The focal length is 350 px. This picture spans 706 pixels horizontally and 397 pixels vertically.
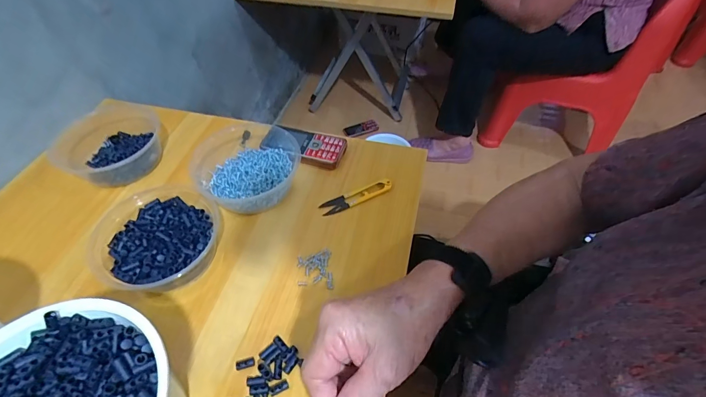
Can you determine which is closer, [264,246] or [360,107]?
[264,246]

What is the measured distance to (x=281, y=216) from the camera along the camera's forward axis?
47.7 cm

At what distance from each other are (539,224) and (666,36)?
1022 millimetres

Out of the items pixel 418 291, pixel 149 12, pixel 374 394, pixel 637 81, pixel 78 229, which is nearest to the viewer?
pixel 374 394

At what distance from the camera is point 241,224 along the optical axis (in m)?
0.47

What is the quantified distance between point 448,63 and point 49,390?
4.913ft

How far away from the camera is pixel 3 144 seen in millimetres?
509

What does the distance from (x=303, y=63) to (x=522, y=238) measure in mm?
1507

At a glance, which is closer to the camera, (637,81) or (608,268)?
(608,268)

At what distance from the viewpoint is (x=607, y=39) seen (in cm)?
91.2

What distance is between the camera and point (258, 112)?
4.095ft

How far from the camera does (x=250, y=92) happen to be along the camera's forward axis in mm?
1222

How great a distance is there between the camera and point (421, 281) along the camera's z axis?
0.28 metres

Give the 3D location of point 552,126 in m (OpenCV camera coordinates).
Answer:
(0.778, -0.282, 1.379)

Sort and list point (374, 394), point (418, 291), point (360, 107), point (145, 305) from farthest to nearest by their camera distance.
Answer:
point (360, 107), point (145, 305), point (418, 291), point (374, 394)

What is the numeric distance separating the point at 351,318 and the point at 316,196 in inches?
10.50

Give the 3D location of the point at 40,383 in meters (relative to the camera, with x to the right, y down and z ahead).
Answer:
(-0.244, 0.144, 0.276)

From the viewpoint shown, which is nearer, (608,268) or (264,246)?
(608,268)

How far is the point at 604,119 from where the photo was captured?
113.1 cm

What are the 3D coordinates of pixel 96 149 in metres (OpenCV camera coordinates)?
(-0.407, -0.078, 0.561)

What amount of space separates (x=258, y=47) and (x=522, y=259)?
1.18 m

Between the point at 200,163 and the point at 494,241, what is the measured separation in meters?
0.39

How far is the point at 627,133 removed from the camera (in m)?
1.47
